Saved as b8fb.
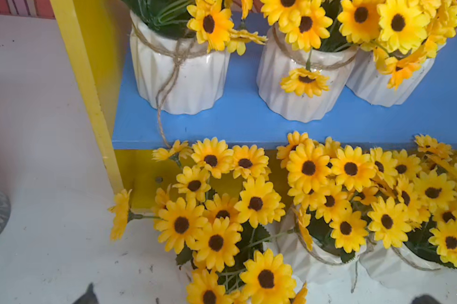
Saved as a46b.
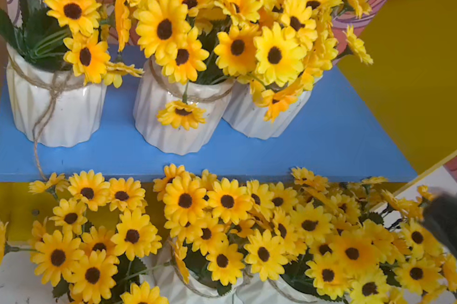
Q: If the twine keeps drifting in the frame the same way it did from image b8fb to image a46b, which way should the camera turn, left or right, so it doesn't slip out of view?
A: left
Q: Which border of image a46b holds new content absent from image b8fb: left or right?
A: right
